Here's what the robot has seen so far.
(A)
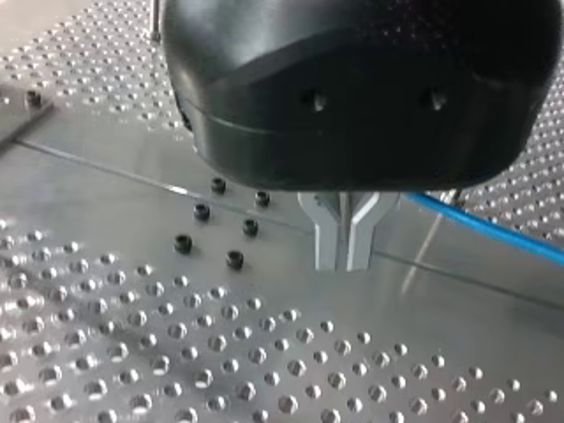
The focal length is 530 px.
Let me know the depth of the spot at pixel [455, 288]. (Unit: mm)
319 millimetres.

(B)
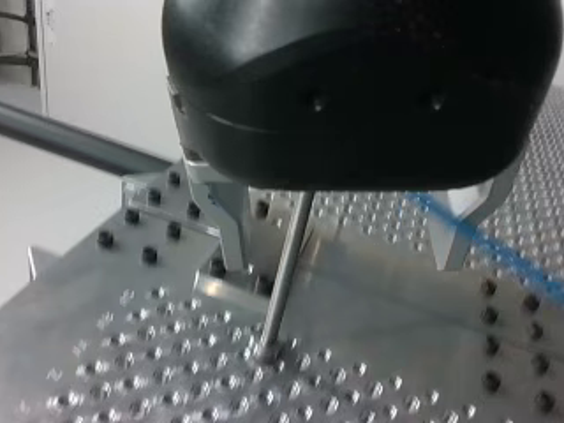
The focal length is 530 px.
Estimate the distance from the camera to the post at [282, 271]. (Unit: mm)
256 millimetres.

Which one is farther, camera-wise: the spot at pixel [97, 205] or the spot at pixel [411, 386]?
The spot at pixel [97, 205].

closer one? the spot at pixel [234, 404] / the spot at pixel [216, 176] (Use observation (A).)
The spot at pixel [234, 404].

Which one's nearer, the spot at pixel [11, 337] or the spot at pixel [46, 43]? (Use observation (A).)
The spot at pixel [11, 337].

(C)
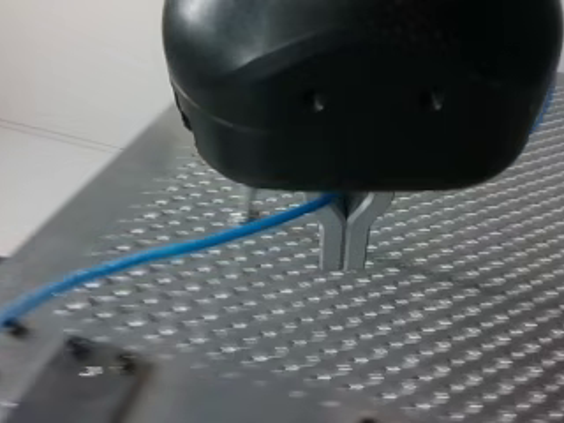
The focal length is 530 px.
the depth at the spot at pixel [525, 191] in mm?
515 millimetres.

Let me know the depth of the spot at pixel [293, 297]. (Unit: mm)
366 millimetres.

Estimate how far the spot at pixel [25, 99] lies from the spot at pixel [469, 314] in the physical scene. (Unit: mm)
1668 millimetres.

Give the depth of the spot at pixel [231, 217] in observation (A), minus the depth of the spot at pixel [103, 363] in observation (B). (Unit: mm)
69 millimetres.

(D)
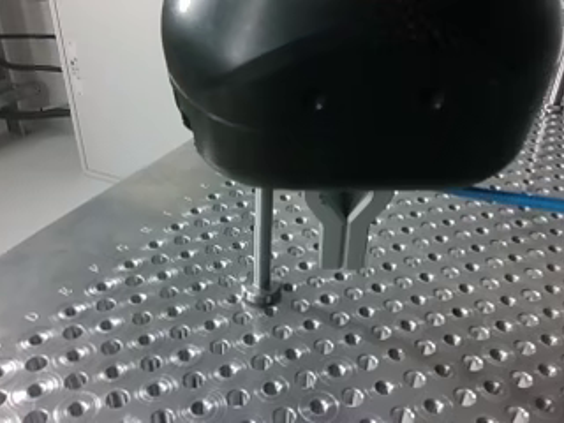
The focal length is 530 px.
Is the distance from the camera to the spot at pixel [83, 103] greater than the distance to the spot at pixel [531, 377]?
Yep.

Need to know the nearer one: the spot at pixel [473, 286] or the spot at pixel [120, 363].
The spot at pixel [120, 363].

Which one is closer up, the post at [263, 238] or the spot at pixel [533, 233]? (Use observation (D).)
The post at [263, 238].

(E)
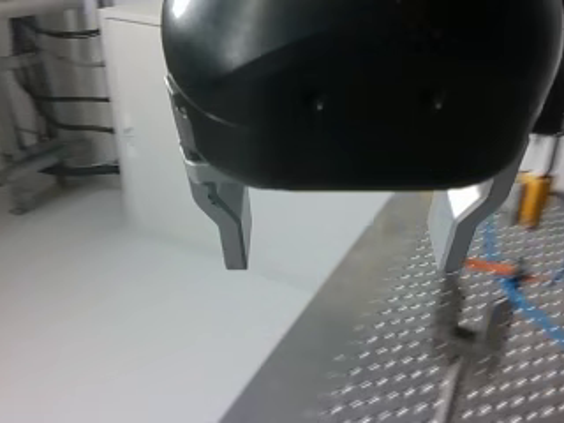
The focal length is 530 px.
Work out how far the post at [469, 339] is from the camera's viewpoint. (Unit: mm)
245 millimetres.

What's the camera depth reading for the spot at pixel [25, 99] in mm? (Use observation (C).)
1699 millimetres.

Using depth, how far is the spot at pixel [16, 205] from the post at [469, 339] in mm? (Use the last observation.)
2003 millimetres.

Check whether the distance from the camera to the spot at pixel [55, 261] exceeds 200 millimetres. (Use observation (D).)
Yep.

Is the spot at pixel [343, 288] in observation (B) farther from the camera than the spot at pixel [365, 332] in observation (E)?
Nope.

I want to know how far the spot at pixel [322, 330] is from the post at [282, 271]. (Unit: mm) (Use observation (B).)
69 millimetres.

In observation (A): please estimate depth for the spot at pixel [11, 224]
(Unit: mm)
292 millimetres.

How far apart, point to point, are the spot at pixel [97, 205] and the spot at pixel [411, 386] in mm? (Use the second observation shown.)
1446 millimetres.

